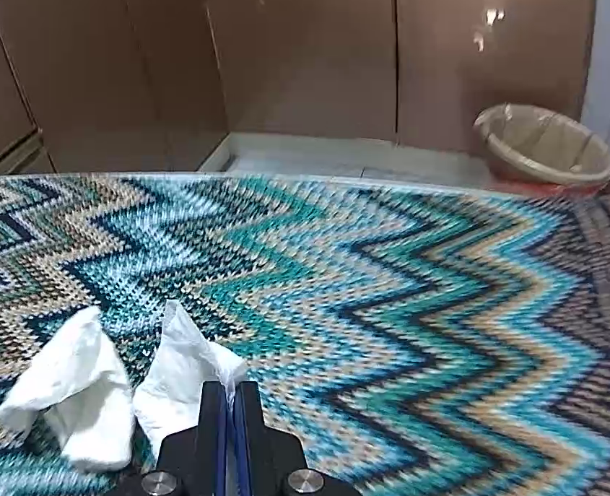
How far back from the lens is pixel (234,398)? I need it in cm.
Around 11.4 cm.
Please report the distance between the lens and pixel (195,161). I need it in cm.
Estimated at 102.9 cm.
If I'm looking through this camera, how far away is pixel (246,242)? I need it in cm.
I'd say 23.6 cm.
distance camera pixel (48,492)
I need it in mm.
It's about 135 mm away.
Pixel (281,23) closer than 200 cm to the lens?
yes
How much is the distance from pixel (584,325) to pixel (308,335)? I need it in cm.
~13.6 cm
